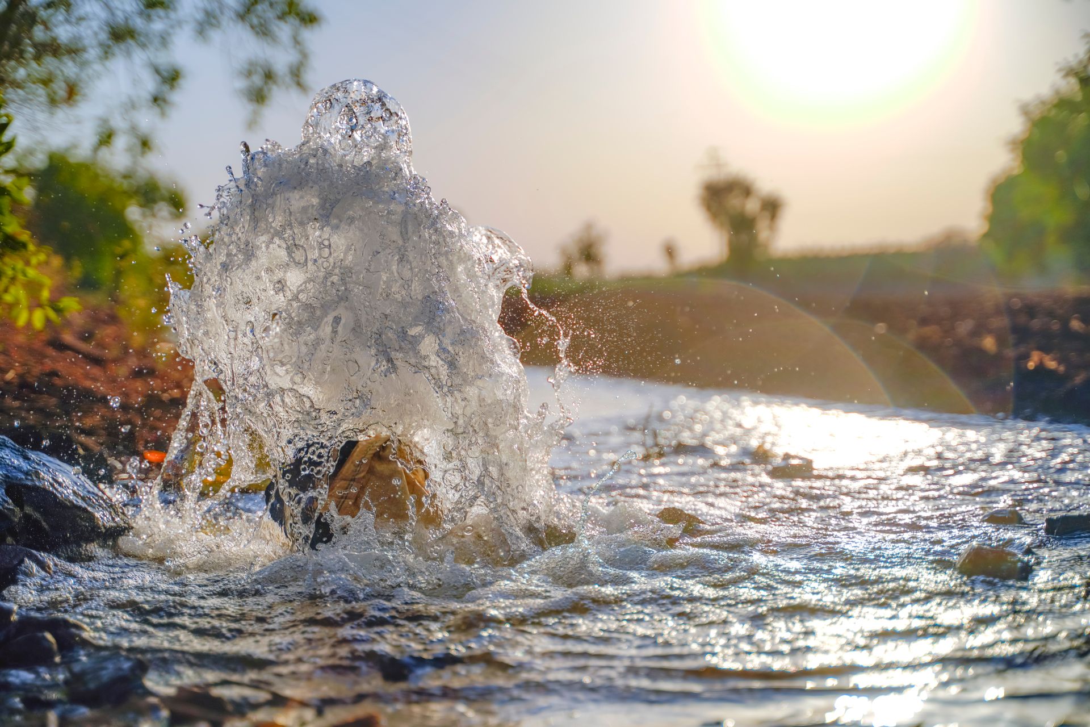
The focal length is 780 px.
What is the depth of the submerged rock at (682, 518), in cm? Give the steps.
Opposite edges: (661, 509), (697, 528)
Actual span: about 20.8 cm
Span in the image = sqrt((697 - 661)^2 + (528 - 509)^2) = 41 px
Distance = focal length * actual span / span in the image = 780 * 20.8 / 41 = 395.7 cm
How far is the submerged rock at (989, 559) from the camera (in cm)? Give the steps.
Opposite edges: (958, 559), (1031, 566)
Actual span: about 27.1 cm
Span in the image = sqrt((1031 - 958)^2 + (566 - 559)^2) = 73 px
Distance = focal length * actual span / span in the image = 780 * 27.1 / 73 = 289.6 cm
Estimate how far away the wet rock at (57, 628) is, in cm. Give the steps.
Opposite edges: (13, 625), (86, 640)
Actual span: about 22.0 cm
Span in the image = sqrt((86 - 13)^2 + (640 - 625)^2) = 75 px
Distance = focal length * actual span / span in the image = 780 * 22.0 / 75 = 228.8 cm
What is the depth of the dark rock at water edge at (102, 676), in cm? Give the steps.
Opposite edges: (66, 682), (144, 674)
Actual span: about 20.5 cm
Span in the image = sqrt((144 - 66)^2 + (682 - 674)^2) = 78 px
Distance = focal length * actual span / span in the image = 780 * 20.5 / 78 = 205.0 cm
